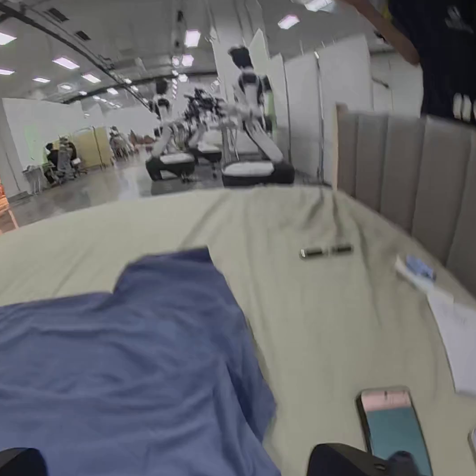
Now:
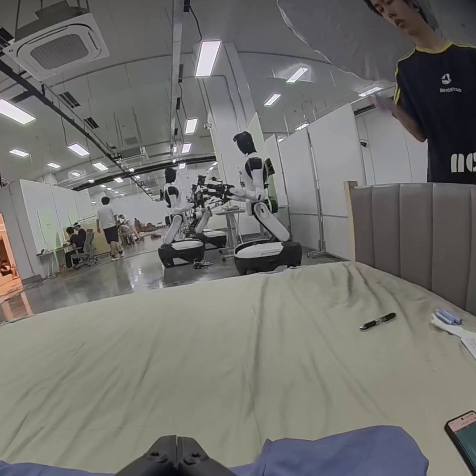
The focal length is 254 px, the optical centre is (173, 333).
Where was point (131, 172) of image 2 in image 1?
[127, 83]
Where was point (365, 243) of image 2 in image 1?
[347, 170]
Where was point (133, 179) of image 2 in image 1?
[130, 91]
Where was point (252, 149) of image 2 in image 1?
[247, 64]
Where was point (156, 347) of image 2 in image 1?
[81, 261]
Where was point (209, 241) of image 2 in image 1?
[203, 156]
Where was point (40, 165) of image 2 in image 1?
[26, 81]
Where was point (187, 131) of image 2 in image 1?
[189, 43]
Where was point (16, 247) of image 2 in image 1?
[1, 166]
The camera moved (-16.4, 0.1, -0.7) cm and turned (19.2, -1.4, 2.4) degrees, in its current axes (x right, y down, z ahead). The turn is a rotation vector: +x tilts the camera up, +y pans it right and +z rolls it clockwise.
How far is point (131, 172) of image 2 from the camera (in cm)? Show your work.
Same point in image 1: (127, 83)
Lens distortion: too large to triangulate
Estimated depth ≈ 683.1 cm
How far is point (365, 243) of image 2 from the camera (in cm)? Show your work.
Same point in image 1: (347, 170)
Lens distortion: too large to triangulate
Estimated depth ≈ 84.2 cm
